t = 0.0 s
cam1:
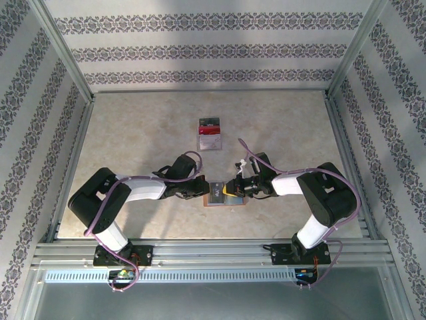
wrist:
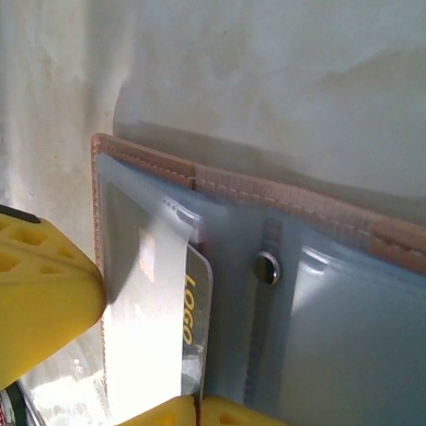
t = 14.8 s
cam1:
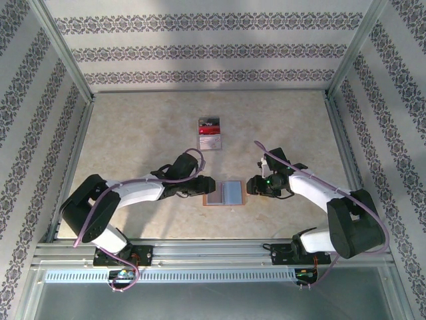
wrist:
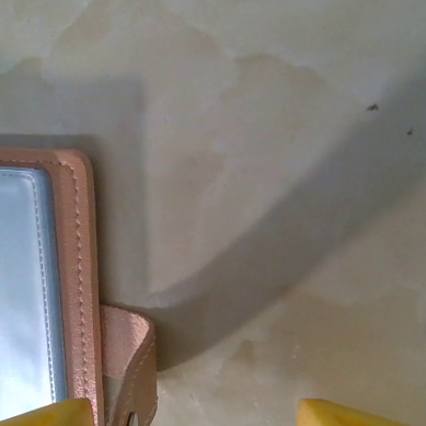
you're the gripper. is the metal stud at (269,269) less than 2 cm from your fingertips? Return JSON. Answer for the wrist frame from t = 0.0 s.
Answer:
{"value": false}
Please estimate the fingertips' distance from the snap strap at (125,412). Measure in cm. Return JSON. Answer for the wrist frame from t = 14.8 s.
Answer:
{"value_cm": 1.5}
